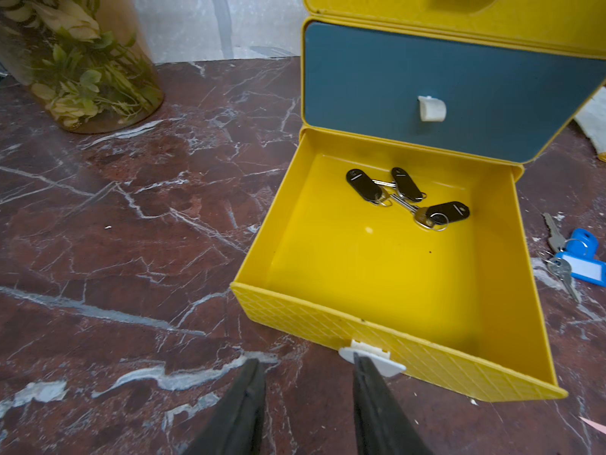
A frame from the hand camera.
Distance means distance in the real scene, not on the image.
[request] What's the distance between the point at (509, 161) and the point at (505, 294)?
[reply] 3.9 inches
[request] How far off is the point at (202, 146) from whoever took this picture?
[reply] 12.8 inches
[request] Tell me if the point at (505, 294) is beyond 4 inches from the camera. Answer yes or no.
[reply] yes
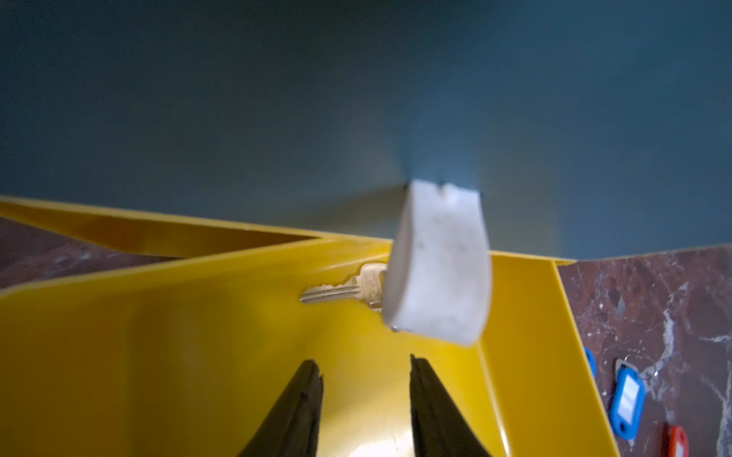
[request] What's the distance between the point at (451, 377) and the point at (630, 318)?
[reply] 7.6 inches
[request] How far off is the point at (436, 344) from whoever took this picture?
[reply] 5.9 inches
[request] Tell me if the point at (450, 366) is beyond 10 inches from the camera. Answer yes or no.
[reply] no
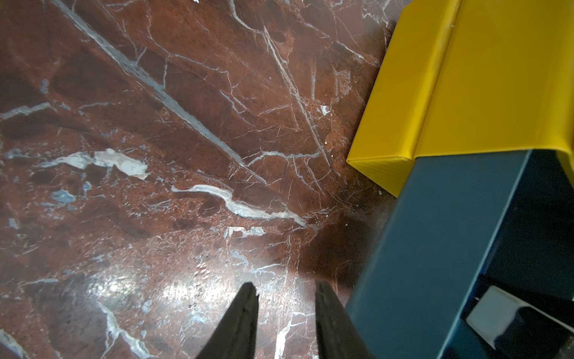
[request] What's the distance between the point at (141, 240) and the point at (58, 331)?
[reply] 2.6 inches
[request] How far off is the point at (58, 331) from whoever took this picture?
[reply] 5.1 inches
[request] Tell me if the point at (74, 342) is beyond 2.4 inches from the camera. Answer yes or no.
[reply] yes
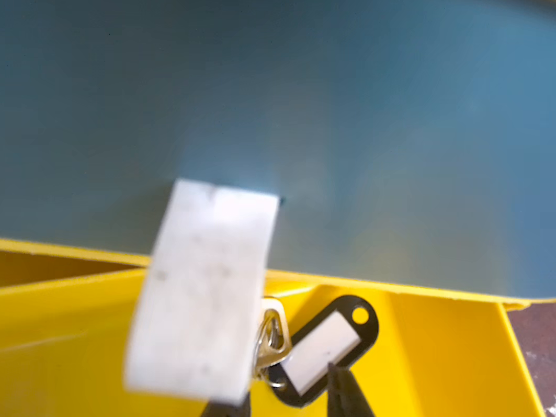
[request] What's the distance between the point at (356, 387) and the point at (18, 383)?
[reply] 4.5 inches
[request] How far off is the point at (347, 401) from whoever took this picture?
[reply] 3.2 inches
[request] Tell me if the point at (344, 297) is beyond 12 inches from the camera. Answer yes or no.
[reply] no
